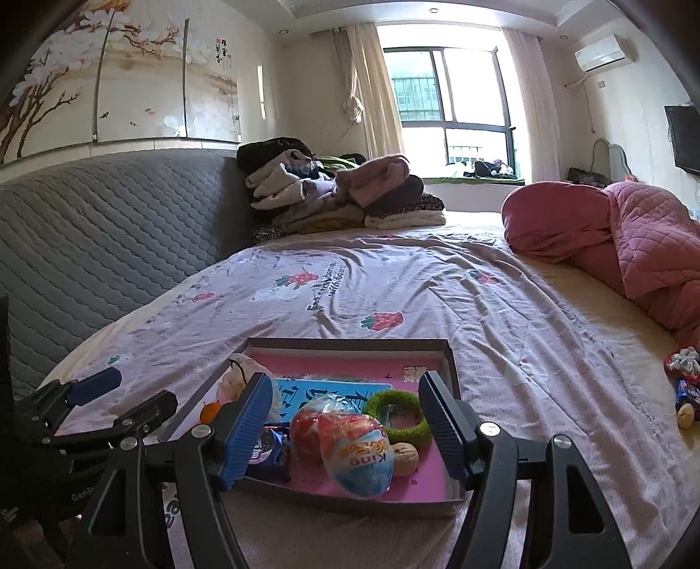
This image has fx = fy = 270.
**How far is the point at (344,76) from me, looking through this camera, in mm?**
2035 mm

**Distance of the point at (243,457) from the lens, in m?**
0.076 m

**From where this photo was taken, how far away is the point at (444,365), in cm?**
32.1 cm

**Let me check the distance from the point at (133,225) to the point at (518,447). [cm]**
105.5 cm

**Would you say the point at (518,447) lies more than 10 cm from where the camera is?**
nope

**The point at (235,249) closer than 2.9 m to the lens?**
yep

